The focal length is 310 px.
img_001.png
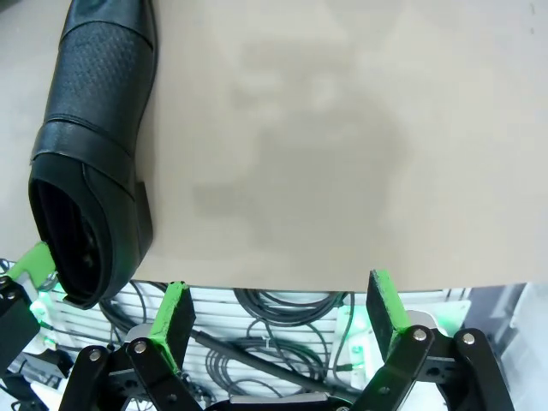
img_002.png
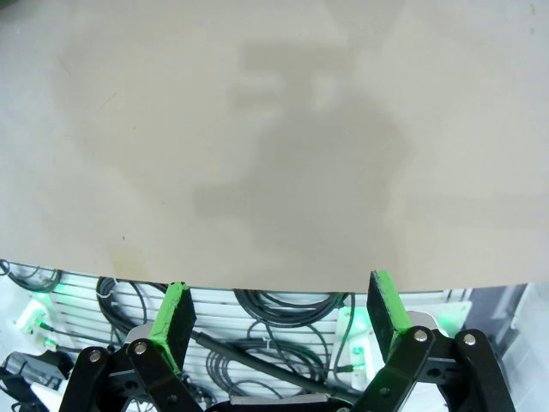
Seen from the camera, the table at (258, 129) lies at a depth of 227 mm.
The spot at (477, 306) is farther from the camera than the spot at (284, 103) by 1194 mm.
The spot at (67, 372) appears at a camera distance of 609 mm.
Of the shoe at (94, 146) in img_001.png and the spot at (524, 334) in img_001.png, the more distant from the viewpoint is the spot at (524, 334) in img_001.png.
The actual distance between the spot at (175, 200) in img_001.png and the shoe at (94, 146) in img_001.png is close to 101 mm.
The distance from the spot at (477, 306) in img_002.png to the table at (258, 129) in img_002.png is 1731 mm.
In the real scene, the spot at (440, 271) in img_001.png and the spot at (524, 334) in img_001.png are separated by 1709 mm, point to point.
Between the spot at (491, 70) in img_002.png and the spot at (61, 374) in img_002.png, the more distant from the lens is the spot at (61, 374) in img_002.png.
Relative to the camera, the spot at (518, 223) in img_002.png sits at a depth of 242 mm.
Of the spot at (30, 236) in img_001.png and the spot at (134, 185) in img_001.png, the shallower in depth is the spot at (134, 185) in img_001.png.
